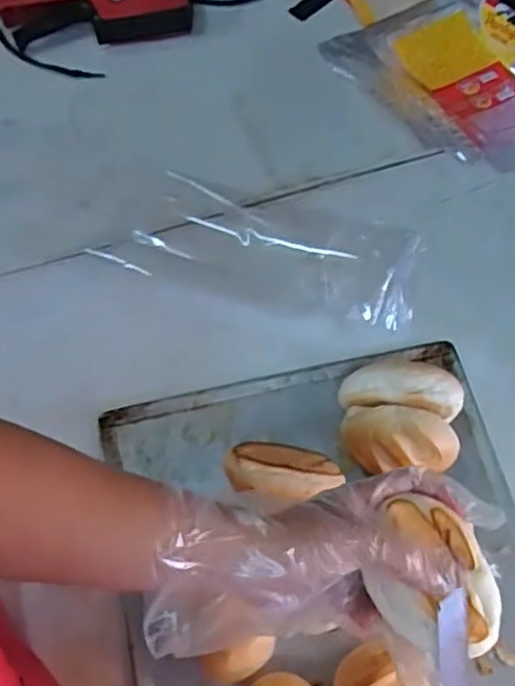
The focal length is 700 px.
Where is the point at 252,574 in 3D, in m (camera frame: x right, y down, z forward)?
(-0.002, 0.119, 0.358)

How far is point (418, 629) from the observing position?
36.3 cm

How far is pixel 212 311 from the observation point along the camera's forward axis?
0.650m

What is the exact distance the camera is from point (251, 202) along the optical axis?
71.5 centimetres

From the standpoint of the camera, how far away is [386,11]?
832mm

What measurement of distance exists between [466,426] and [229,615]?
32.8 centimetres

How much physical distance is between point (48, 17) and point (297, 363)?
1.662 feet

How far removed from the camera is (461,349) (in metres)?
0.646

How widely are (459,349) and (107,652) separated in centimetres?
39.4

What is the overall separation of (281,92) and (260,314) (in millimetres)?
286

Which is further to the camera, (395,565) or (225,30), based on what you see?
(225,30)

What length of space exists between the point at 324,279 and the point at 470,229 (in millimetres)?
172

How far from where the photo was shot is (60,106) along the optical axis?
78.8cm

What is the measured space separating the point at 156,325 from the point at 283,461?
186 mm

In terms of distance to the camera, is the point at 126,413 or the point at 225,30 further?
the point at 225,30

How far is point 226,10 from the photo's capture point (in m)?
0.864

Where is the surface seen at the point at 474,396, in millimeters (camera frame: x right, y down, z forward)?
(201, 49, 628)

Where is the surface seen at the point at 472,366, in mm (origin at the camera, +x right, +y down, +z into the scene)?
(203, 23, 641)

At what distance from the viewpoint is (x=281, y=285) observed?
2.146 ft

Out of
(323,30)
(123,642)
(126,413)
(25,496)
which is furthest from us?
(323,30)

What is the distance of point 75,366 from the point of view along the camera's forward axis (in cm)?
63.2

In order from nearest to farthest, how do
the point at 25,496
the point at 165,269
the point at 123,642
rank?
1. the point at 25,496
2. the point at 123,642
3. the point at 165,269

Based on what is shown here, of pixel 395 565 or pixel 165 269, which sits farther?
pixel 165 269
